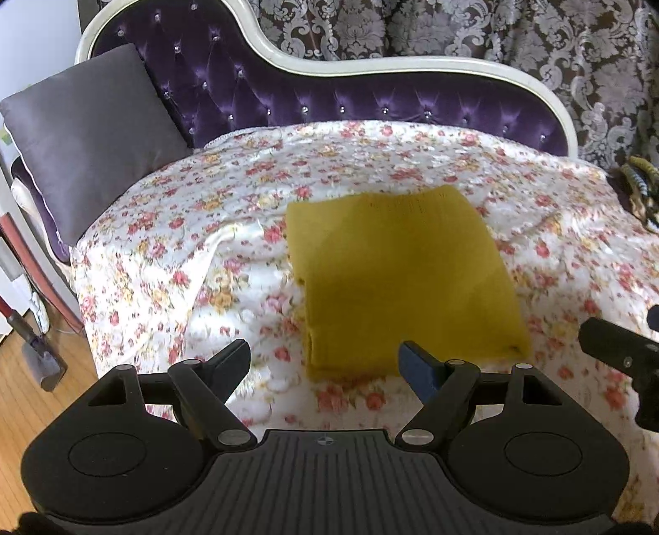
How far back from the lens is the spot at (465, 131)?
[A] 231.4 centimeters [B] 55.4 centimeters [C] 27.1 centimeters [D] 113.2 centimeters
B

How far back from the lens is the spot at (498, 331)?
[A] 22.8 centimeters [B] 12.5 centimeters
A

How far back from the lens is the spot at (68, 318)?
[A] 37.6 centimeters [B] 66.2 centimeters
B

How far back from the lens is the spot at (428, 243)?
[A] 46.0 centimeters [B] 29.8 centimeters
B

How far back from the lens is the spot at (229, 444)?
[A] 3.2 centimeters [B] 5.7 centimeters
B

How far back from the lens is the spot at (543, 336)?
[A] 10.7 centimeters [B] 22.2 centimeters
B

